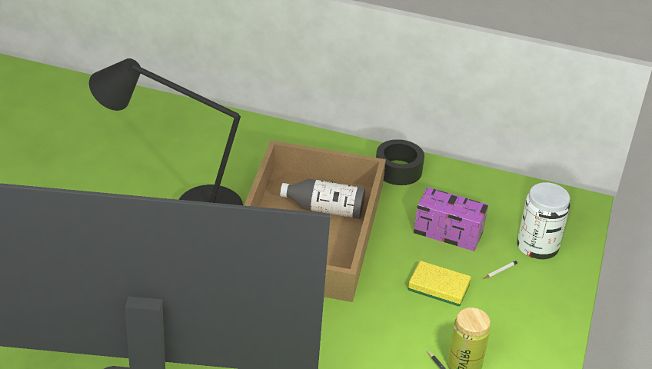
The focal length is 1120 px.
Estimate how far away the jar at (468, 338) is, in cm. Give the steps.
Physical size ~ 6.5 cm
Opposite edges: (451, 336), (487, 342)
Size in the image = sqrt((487 - 451)**2 + (342 - 336)**2) = 36 px
Depth = focal length * physical size / size in the image = 1120 * 6.5 / 36 = 202.2 cm
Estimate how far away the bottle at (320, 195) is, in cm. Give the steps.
Physical size ~ 18.2 cm
Opposite edges: (280, 189), (363, 203)
Size in the image = sqrt((363 - 280)**2 + (203 - 189)**2) = 84 px
Depth = focal length * physical size / size in the image = 1120 * 18.2 / 84 = 242.7 cm
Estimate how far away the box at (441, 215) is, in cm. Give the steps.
Physical size ~ 14.3 cm
Opposite edges: (416, 208), (483, 228)
Size in the image = sqrt((483 - 416)**2 + (228 - 208)**2) = 70 px
Depth = focal length * physical size / size in the image = 1120 * 14.3 / 70 = 228.8 cm
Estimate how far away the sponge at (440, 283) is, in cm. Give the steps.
Physical size ~ 11.2 cm
Opposite edges: (412, 274), (466, 292)
Size in the image = sqrt((466 - 412)**2 + (292 - 274)**2) = 57 px
Depth = focal length * physical size / size in the image = 1120 * 11.2 / 57 = 220.1 cm
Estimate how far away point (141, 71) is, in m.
2.23
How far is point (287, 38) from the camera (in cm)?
266.9
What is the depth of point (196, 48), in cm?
276.9
